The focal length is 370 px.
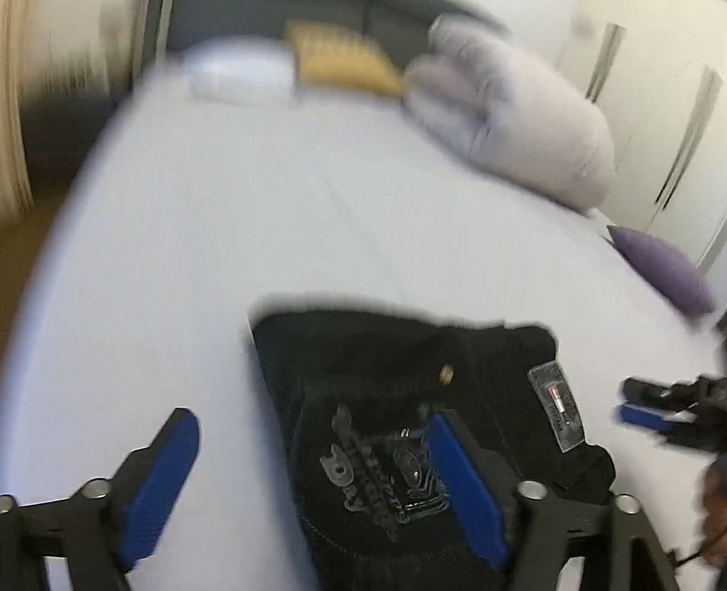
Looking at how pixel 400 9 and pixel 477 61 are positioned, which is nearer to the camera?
pixel 477 61

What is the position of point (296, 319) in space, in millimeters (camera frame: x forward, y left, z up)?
(312, 57, -20)

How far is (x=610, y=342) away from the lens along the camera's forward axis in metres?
0.545

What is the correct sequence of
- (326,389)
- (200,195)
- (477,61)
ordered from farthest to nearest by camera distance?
(477,61) > (200,195) > (326,389)

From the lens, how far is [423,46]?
1.621 metres

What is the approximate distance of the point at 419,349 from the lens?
330mm

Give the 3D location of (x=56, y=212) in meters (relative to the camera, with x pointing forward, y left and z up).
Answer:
(1.122, 1.269, 0.385)

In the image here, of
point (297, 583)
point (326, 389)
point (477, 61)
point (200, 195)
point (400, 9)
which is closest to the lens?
point (297, 583)

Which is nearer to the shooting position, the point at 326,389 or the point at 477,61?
the point at 326,389

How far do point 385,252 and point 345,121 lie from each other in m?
0.761

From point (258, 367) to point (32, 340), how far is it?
0.220m

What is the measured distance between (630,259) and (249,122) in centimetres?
115.8

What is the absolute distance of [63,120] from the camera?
0.979 meters

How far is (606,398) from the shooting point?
0.423 m

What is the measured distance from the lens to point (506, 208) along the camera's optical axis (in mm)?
871

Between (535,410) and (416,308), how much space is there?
0.183 metres

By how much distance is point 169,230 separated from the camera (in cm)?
40.7

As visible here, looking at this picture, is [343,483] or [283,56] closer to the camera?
[343,483]

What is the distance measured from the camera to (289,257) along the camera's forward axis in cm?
43.5

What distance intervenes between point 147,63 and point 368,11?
1060 mm

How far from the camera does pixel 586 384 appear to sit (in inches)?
16.84

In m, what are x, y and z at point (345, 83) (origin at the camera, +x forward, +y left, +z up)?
(1.198, 0.045, 0.782)

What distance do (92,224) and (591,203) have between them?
1.449m
